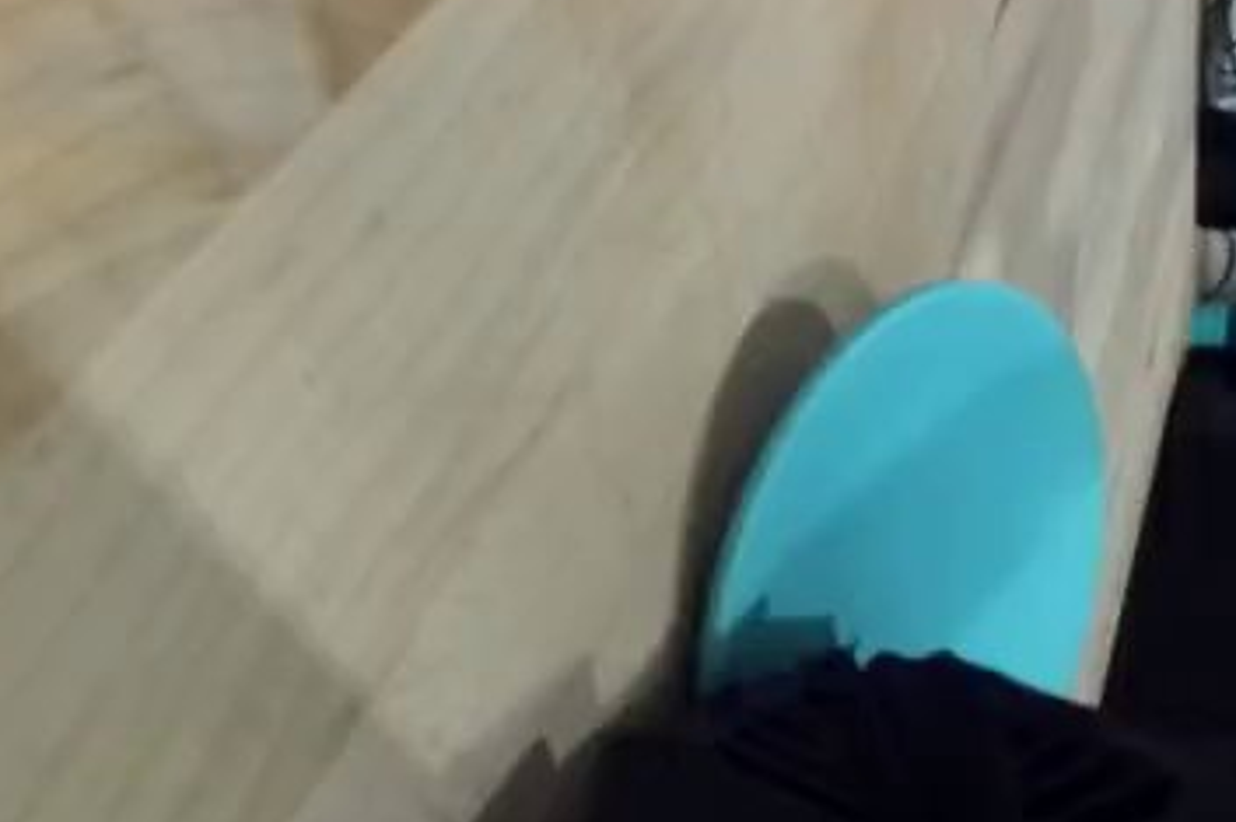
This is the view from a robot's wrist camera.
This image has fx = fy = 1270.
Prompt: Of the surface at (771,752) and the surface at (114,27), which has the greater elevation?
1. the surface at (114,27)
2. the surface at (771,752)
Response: 2

